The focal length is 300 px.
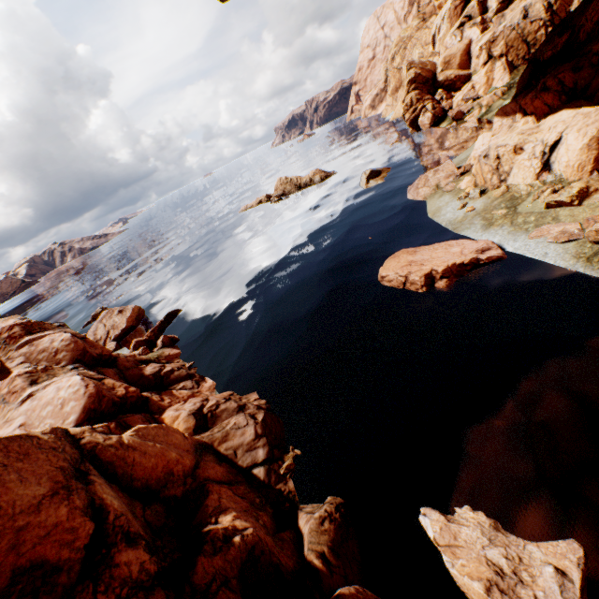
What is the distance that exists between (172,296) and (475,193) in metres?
25.7

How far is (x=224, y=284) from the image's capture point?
2520 cm

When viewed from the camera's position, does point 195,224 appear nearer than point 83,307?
No

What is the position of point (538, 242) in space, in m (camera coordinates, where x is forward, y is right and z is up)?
(12.27, 9.79, 2.32)

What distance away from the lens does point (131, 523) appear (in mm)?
4785

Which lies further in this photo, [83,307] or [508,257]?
[83,307]

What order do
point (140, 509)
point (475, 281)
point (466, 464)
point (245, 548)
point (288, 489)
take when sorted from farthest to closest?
point (475, 281) → point (288, 489) → point (466, 464) → point (140, 509) → point (245, 548)

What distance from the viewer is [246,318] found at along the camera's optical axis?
60.6ft

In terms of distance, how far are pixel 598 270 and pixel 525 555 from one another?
942 centimetres

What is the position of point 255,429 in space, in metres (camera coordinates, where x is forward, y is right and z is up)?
(9.79, -1.42, -4.24)

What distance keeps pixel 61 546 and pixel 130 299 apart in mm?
34806

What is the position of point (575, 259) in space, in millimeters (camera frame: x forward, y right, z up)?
(10867, 10001, 1443)

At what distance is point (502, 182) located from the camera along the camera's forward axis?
15867 millimetres

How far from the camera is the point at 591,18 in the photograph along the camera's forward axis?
13.3 metres

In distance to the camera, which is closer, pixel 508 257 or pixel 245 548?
pixel 245 548

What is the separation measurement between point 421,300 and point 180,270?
1203 inches

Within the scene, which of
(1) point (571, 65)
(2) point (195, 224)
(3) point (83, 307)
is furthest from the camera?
(2) point (195, 224)

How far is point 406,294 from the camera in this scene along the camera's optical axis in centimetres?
1367

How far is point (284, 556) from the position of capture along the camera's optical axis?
6.38 metres

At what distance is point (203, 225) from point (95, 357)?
47907 mm

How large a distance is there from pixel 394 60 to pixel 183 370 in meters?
86.2

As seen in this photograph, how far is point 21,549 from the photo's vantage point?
396 centimetres

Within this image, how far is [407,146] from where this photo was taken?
1492 inches
